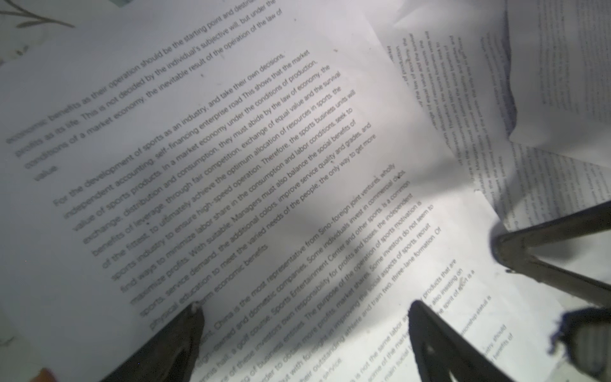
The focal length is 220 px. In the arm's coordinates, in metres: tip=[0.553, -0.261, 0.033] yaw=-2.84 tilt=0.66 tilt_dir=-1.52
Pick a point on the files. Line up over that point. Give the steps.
Files: pixel (231, 148)
Spot straight below the gripper: (298, 305)
Error right in the image ≈ -0.036 m
Error up in the image ≈ 0.073 m
Image right, in the arm's axes = (cos(yaw), sin(yaw)) = (cos(-2.84), sin(-2.84)) = (-0.955, -0.297)
Image up, in the arm's axes = (-sin(yaw), cos(yaw)) = (0.297, -0.955)
Move = error right × image right + error up × image up = -0.036 × (-0.955, -0.297) + 0.073 × (0.297, -0.955) = (0.056, -0.059) m
New position = tip + move = (0.553, -0.261) + (0.056, -0.059) = (0.609, -0.320) m
Distance to move = √(0.056² + (-0.059)²) = 0.081 m
Lined up to begin with (within 0.02 m)? 0.081 ≥ 0.02, so no
